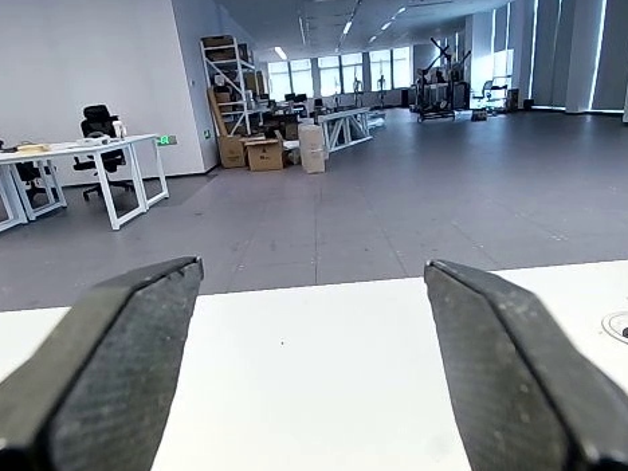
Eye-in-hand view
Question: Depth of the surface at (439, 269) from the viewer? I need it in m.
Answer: 0.091 meters.

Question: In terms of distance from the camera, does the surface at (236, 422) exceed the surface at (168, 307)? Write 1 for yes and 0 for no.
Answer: 1

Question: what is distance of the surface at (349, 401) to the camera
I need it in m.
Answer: 0.294 meters.

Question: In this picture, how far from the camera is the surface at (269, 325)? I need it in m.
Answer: 0.407 meters.

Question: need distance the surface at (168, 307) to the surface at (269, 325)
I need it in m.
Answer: 0.332 meters.

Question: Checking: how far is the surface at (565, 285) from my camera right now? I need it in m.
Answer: 0.421 meters.

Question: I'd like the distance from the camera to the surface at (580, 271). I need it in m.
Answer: 0.443 meters.

